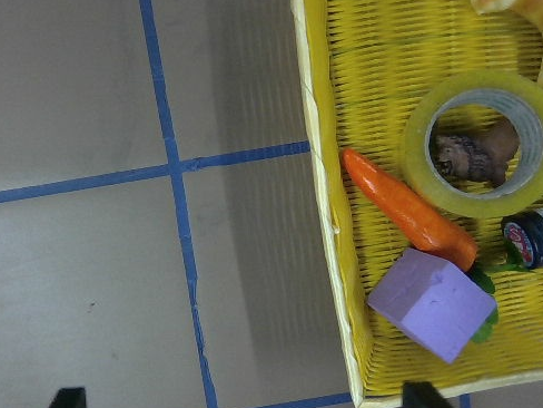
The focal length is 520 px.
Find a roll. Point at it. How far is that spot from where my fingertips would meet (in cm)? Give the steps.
Where the fingertips would meet: at (241, 396), depth ≈ 16.0 cm
Roll: at (503, 91), depth ≈ 37.7 cm
Forward = object depth − fingertip depth = 37.7 − 16.0 = 21.7 cm
Right of the fingertips ≈ 20.9 cm
Down from the fingertips ≈ -14.4 cm
Total distance = √(forward² + right² + down²) = √(21.7² + 20.9² + (-14.4)²) = 33.4 cm
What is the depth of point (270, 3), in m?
0.43
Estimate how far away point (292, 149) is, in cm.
44.4
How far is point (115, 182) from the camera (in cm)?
44.6
